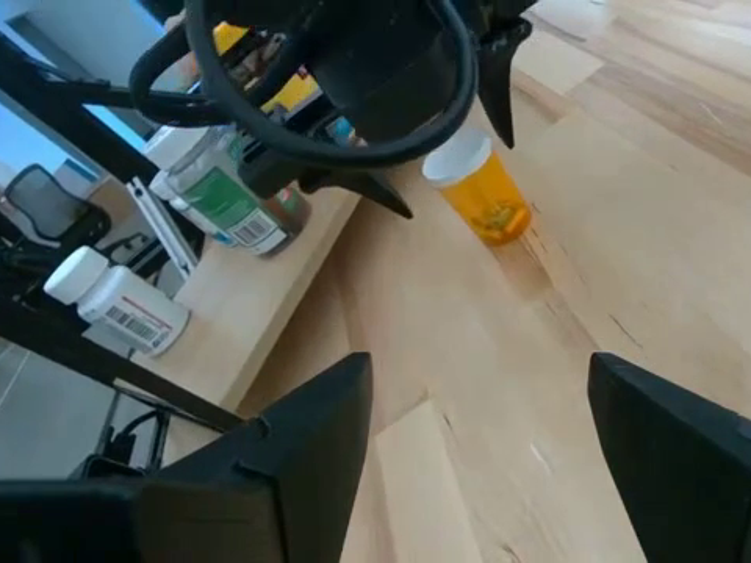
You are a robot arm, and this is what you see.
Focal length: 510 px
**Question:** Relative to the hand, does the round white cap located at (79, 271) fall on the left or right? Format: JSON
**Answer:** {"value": "left"}

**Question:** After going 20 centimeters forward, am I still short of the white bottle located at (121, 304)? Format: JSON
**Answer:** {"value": true}

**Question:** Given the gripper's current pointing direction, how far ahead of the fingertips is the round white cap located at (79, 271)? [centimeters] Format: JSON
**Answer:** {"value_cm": 25.3}

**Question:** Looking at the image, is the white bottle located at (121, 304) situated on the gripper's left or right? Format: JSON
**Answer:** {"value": "left"}

